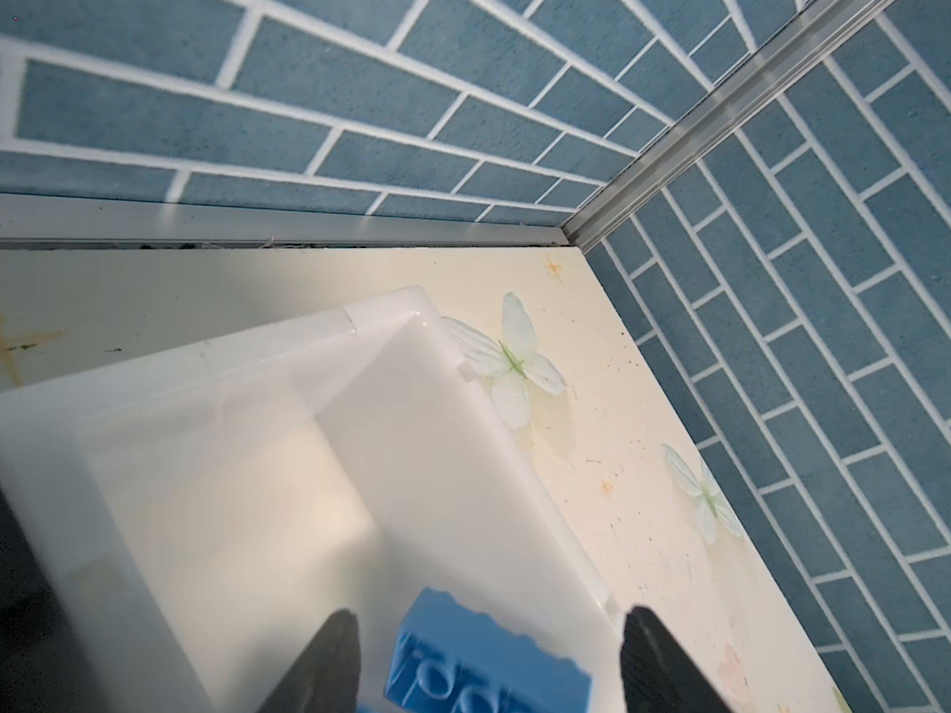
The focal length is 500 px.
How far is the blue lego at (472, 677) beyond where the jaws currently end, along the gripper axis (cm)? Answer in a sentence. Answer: The along-axis distance from the fingertips to the blue lego at (472, 677) works out to 2.5 cm.
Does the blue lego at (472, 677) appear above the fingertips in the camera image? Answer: No.
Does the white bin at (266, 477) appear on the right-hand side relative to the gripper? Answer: no
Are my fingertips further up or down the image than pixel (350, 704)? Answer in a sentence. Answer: In the image, the fingertips appear further up.
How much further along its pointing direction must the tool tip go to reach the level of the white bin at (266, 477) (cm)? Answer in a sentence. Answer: Looking down the gripper's axis, the fingertips are behind the white bin at (266, 477) by 8.2 cm.
